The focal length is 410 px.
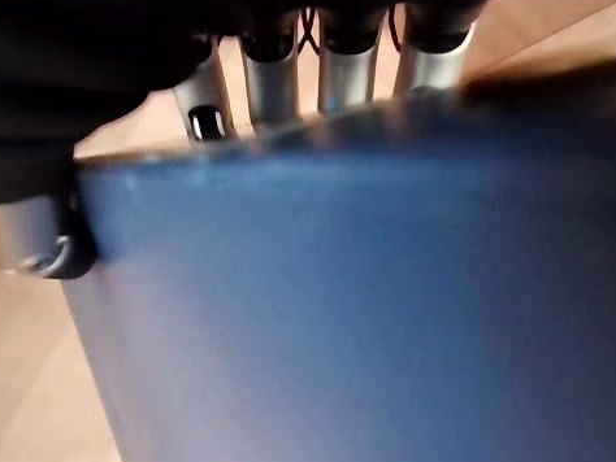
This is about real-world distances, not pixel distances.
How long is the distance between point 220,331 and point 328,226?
3.4 cm

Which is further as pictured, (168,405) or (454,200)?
(168,405)

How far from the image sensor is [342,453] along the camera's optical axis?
6.3 centimetres

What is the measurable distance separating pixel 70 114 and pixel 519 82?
0.206 feet

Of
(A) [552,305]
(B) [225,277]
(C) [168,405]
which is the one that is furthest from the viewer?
(C) [168,405]

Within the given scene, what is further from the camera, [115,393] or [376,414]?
[115,393]

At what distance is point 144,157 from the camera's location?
7.4cm

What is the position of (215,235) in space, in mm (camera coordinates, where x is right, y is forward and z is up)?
(-15, 66, -1)

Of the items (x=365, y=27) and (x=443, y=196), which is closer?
(x=443, y=196)

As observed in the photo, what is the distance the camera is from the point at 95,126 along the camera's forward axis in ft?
0.228

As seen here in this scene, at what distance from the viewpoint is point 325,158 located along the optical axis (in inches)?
1.99

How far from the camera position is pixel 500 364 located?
46 mm

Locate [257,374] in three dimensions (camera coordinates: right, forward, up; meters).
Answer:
(-0.009, 0.070, -0.025)

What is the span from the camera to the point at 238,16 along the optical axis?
0.065 m

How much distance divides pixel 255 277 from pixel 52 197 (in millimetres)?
53

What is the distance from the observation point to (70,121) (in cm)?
6.4

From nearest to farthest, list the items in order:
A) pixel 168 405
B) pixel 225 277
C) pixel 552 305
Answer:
pixel 552 305, pixel 225 277, pixel 168 405

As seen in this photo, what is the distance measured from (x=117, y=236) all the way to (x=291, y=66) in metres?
0.076

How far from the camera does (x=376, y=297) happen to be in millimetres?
51

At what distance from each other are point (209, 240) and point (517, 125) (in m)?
0.045

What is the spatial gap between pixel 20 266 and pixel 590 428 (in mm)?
103

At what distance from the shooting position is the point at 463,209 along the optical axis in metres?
0.044

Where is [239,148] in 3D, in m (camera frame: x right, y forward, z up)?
(-0.010, 0.060, 0.012)
